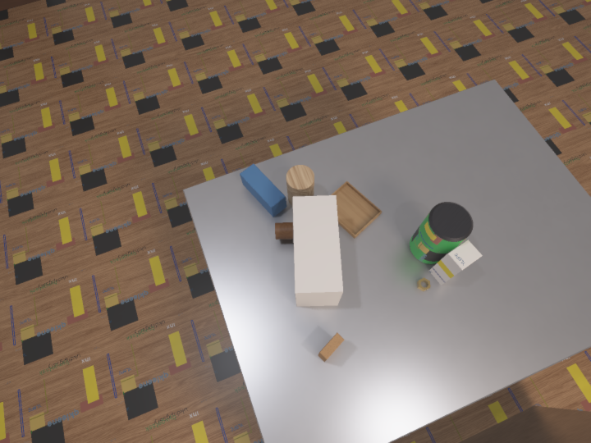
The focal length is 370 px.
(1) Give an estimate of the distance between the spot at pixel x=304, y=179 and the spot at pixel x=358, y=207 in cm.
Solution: 13 centimeters
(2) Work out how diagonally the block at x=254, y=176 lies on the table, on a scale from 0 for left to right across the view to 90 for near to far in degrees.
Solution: 49°
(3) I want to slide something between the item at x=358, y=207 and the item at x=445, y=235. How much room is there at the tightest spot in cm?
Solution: 7 centimeters
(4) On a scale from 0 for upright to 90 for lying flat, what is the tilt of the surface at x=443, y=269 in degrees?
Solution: 0°
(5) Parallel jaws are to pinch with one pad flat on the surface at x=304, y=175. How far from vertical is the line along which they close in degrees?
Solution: 0°
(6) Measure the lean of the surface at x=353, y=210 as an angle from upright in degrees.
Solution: 90°
